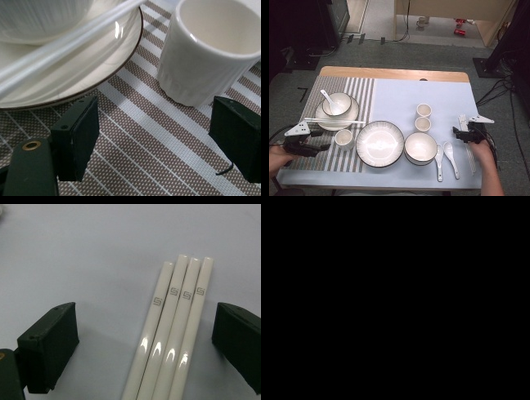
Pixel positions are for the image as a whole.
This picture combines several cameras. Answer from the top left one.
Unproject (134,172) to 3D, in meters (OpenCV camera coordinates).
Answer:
(0.003, 0.054, 0.128)

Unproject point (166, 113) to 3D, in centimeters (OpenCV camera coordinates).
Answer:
(3.1, 1.3, 15.2)

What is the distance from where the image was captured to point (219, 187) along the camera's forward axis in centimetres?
12.5

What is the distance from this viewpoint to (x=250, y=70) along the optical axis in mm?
181

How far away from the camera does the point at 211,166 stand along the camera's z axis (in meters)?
0.132

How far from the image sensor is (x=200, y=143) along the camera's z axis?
141 millimetres

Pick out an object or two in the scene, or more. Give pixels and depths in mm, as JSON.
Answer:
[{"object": "small cup", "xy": [211, 49], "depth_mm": 97}]

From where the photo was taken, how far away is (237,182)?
5.03 inches

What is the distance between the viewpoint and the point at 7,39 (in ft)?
0.411

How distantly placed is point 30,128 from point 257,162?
147 millimetres

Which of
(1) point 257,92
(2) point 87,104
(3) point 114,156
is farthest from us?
(1) point 257,92

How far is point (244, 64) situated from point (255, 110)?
8.2cm

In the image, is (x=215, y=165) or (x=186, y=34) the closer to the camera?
(x=186, y=34)

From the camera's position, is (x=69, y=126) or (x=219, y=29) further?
(x=219, y=29)

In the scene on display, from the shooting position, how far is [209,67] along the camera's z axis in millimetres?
107

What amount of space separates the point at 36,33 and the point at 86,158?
9.3 cm

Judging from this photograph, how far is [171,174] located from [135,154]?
3.1 centimetres

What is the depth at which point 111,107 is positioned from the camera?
0.498 ft
